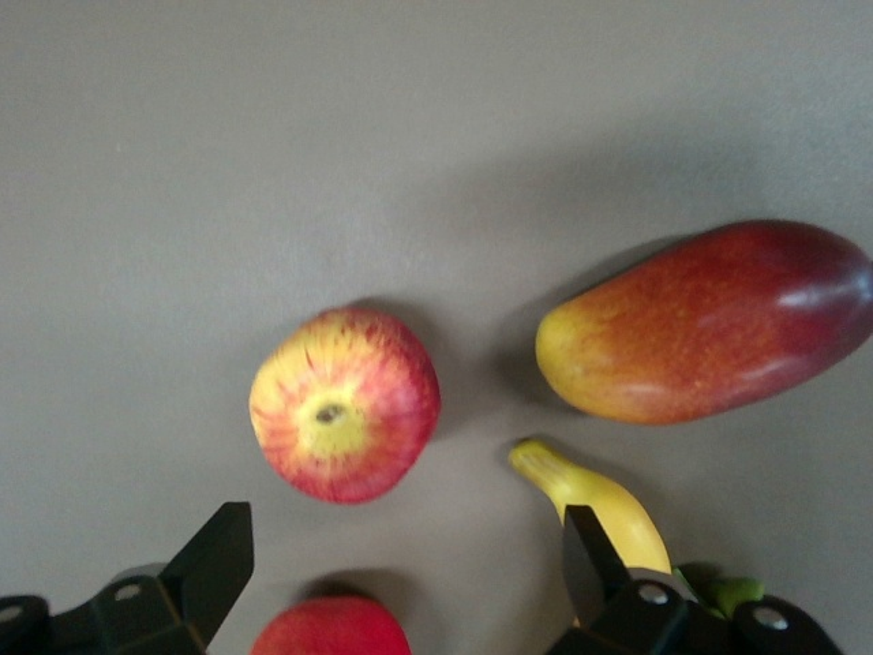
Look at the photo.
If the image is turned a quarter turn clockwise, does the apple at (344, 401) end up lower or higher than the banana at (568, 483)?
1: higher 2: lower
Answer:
1
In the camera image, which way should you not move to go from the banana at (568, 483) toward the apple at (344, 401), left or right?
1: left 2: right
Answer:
2
